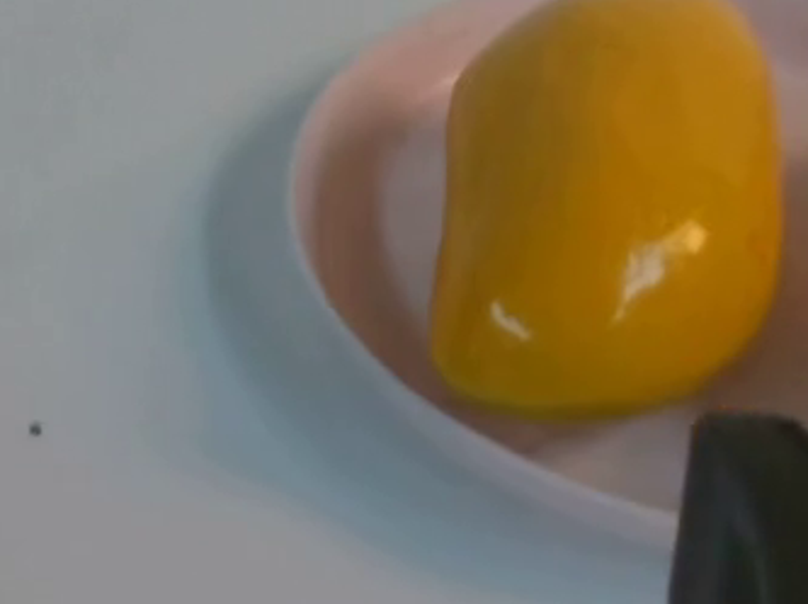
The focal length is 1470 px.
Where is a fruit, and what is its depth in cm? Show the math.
Position in the image: (612, 234)
Endpoints: (447, 195), (780, 195)
Size in pixels = 780 - 447 = 333 px
Actual size ≈ 6.0 cm
Depth = focal length × actual size / size in pixels = 1470 × 6.0 / 333 = 26.5 cm
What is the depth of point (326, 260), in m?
0.309
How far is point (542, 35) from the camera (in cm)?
28.9
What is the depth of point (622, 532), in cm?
25.8
